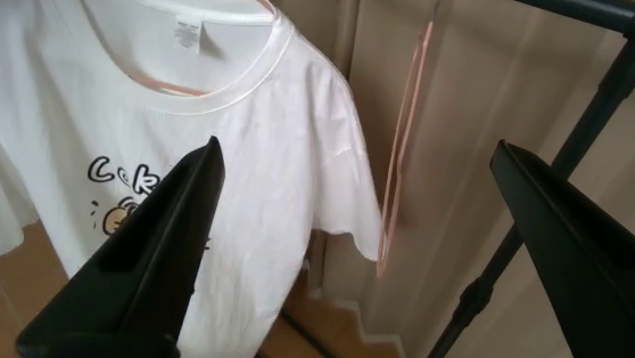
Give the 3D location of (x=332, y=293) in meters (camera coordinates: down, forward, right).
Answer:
(0.429, 1.381, 0.059)

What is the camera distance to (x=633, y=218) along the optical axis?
0.570 meters

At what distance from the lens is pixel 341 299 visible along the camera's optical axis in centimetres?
136.9

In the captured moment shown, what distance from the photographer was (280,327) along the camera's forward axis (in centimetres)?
125.6

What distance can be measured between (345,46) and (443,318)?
2.782ft

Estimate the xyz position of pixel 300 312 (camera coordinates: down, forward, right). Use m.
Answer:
(0.473, 1.308, -0.057)

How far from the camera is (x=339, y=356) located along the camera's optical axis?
1.213 meters

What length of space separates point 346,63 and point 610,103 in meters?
0.545

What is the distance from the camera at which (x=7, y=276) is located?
4.119ft

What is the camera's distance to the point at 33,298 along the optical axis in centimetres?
121.2

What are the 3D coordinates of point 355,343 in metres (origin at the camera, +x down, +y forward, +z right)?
(0.560, 1.249, 0.131)

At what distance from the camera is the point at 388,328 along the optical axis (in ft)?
4.226

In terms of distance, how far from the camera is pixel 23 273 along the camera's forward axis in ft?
4.159

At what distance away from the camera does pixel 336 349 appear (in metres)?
1.225
